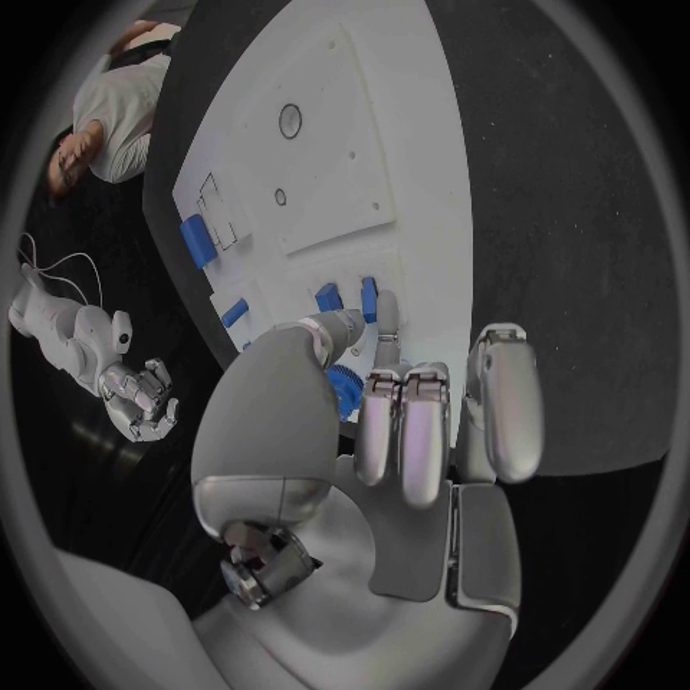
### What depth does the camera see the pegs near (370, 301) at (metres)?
0.142 metres

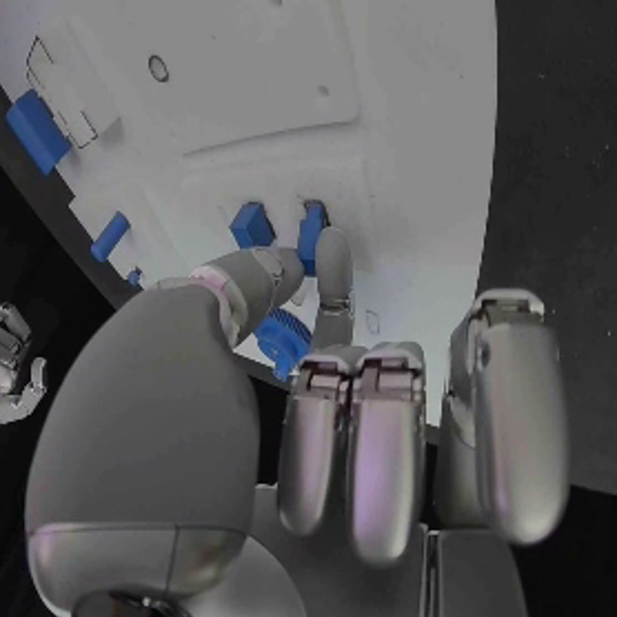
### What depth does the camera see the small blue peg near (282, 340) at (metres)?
0.244 metres

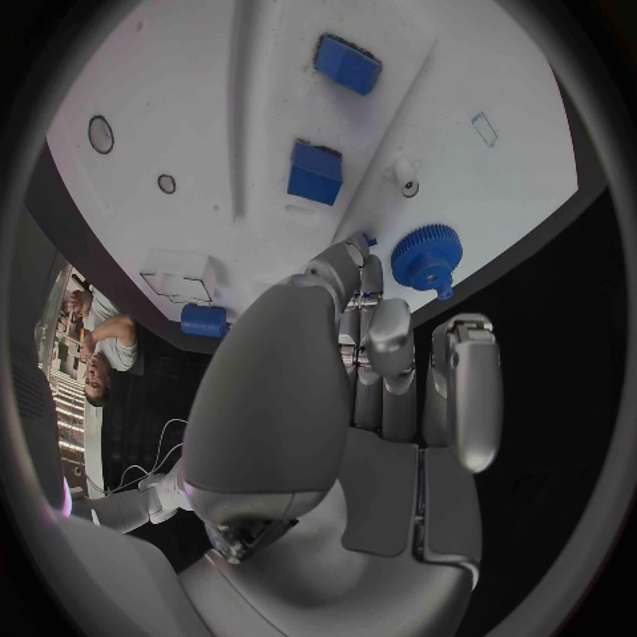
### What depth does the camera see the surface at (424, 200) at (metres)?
0.096 metres

